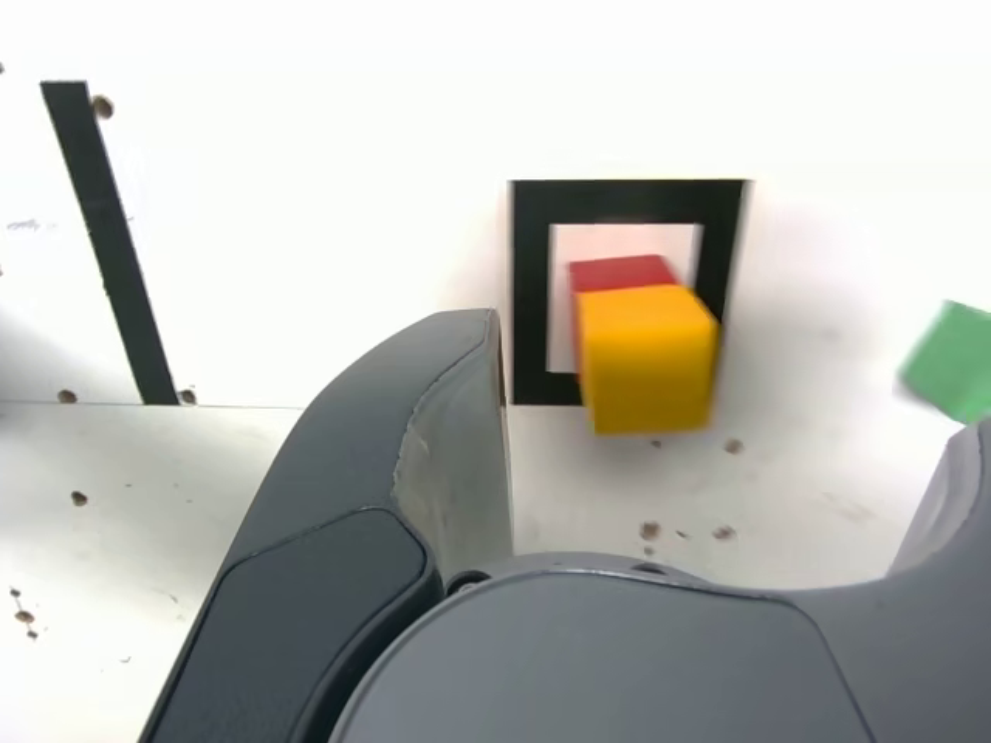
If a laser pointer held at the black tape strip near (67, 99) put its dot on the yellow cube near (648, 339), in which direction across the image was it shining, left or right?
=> right
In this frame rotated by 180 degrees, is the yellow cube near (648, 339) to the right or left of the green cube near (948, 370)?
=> right
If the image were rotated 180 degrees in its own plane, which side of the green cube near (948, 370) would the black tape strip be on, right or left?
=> right
